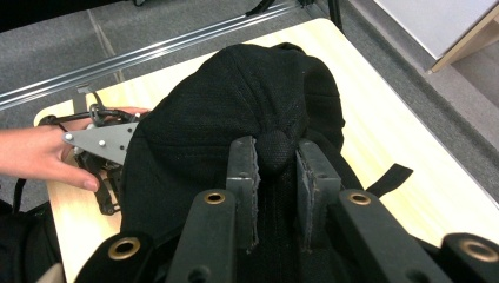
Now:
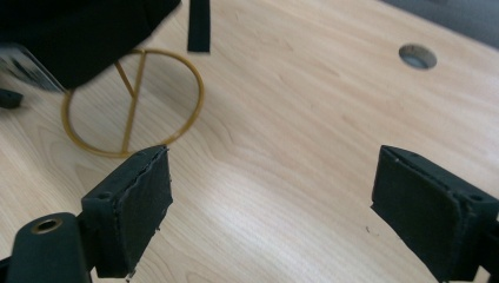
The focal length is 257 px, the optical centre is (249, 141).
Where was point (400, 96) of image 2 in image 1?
out of view
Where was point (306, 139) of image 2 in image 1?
out of view
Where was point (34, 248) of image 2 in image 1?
on the gripper
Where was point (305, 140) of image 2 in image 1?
out of view
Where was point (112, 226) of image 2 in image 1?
on the gripper
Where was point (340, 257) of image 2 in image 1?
out of view
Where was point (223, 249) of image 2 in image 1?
out of view
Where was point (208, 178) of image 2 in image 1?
out of view
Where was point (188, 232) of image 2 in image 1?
out of view
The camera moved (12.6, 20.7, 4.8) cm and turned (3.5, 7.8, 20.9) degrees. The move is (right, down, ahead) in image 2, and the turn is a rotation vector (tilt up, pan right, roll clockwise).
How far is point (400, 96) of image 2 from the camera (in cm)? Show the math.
Match in image 1: out of view, so can't triangulate
Depth by eye ≈ 30.6 cm
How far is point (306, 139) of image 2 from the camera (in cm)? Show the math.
Match in image 1: out of view, so can't triangulate
Depth by eye ≈ 27.3 cm
